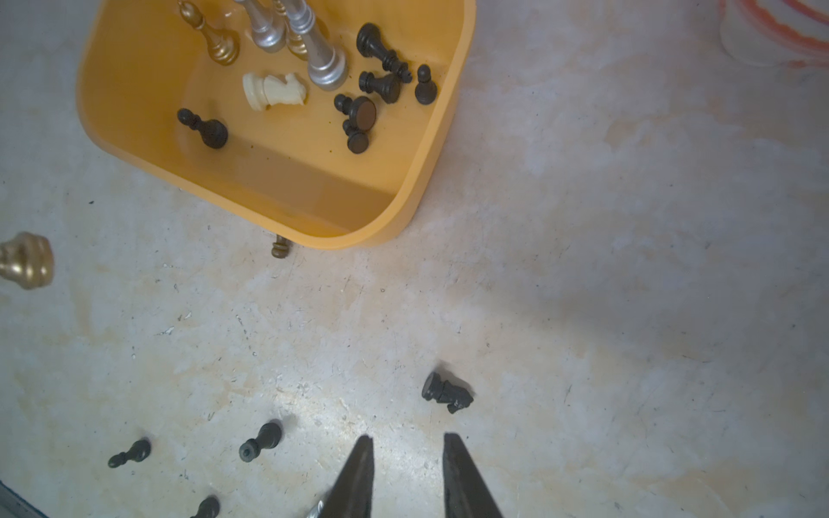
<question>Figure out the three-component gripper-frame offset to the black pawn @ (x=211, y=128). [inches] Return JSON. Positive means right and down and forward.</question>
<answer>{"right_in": -6.2, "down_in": -3.1, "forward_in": 7.4}</answer>
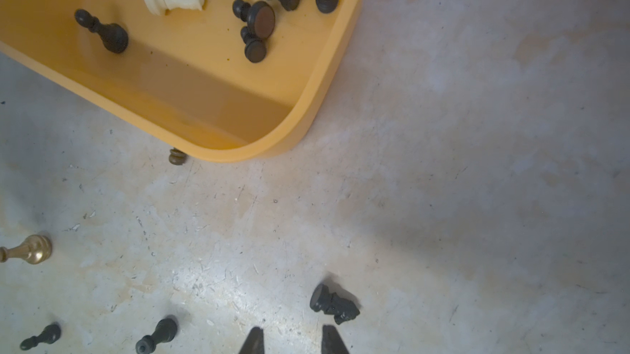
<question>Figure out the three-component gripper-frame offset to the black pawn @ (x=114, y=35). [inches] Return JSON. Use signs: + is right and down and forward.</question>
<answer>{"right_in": -5.7, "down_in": -4.1, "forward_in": 6.3}</answer>
